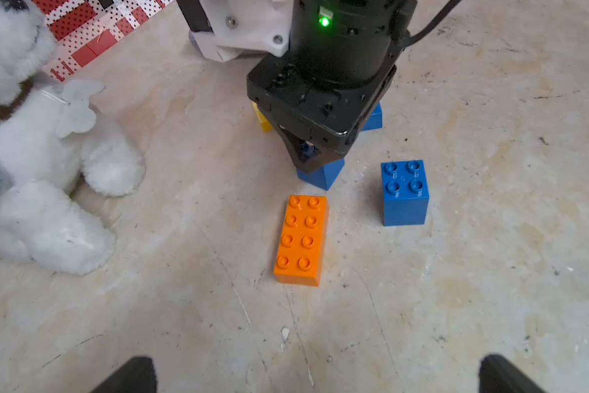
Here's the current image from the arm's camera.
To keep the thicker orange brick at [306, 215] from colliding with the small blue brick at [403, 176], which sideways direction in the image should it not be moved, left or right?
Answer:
right
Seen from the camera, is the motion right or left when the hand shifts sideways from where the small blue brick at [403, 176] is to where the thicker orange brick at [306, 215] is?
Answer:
left
